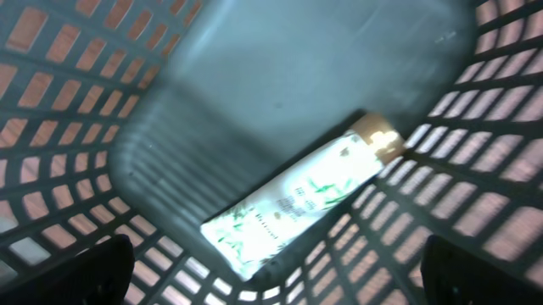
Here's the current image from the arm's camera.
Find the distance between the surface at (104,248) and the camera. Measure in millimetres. 82 millimetres
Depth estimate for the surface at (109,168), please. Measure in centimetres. 29.1 centimetres
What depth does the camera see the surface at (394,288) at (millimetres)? 158 millimetres
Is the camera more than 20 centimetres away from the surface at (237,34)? yes
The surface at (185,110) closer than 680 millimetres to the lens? yes
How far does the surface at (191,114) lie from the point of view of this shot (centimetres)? 28.9 centimetres
